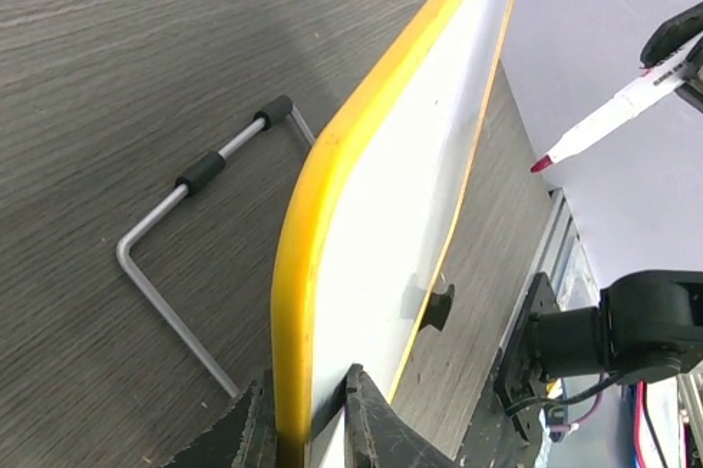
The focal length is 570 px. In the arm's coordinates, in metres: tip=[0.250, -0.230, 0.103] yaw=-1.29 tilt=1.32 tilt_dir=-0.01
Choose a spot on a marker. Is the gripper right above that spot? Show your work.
Marker: at (663, 78)
Where the gripper would land: (125, 416)
Error right in the picture ≈ 0.072 m
Error up in the picture ≈ 0.096 m
Picture right, in the arm's axes = (cos(yaw), sin(yaw)) = (cos(-1.29), sin(-1.29)) = (0.277, -0.961)
Picture up, in the arm's axes = (-sin(yaw), cos(yaw)) = (0.961, 0.277)
Move = error right · picture right + error up · picture up = 0.072 · (0.277, -0.961) + 0.096 · (0.961, 0.277) = (0.112, -0.043) m
New position = tip + move = (0.250, -0.230) + (0.112, -0.043) = (0.362, -0.273) m
Distance to move = √(0.112² + (-0.043)²) = 0.120 m
Lined up (within 0.02 m)? 0.120 ≥ 0.02, so no
